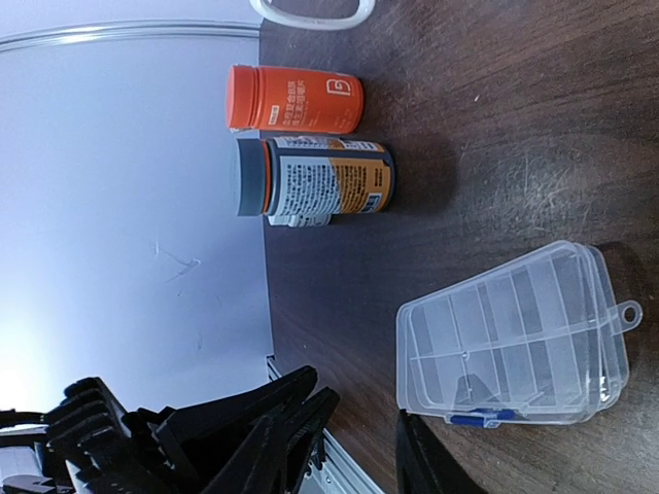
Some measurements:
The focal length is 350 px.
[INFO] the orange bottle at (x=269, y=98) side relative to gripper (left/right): left
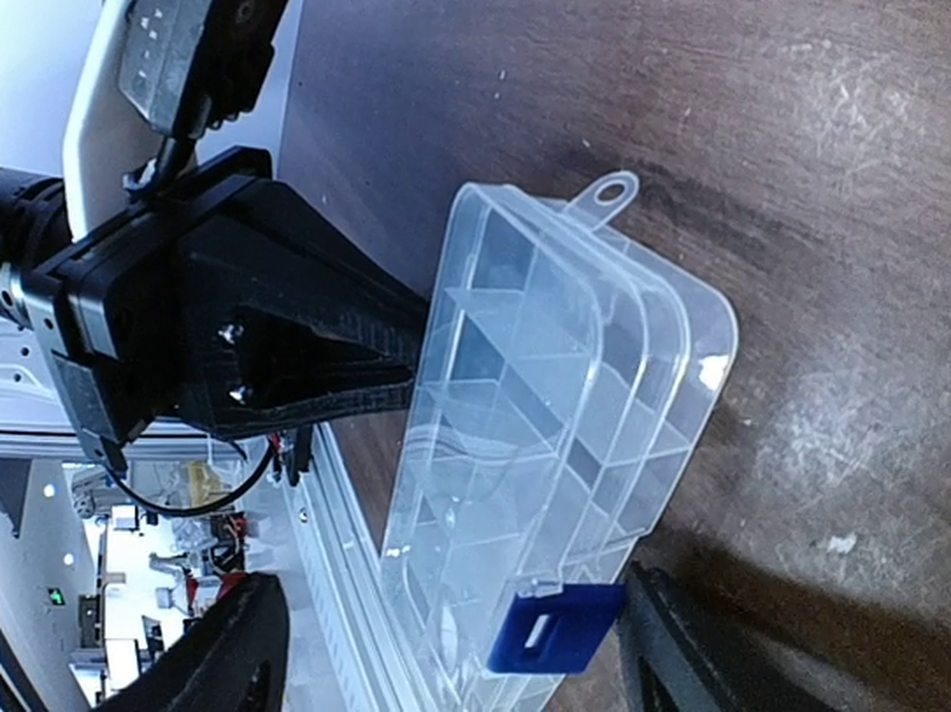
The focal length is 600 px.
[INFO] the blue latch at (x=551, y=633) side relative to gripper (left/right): right
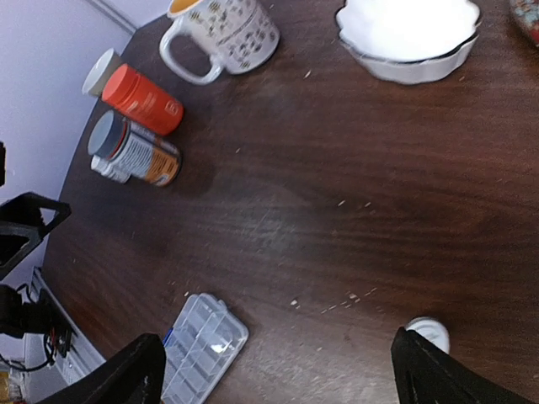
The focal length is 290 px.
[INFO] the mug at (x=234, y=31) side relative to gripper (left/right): left
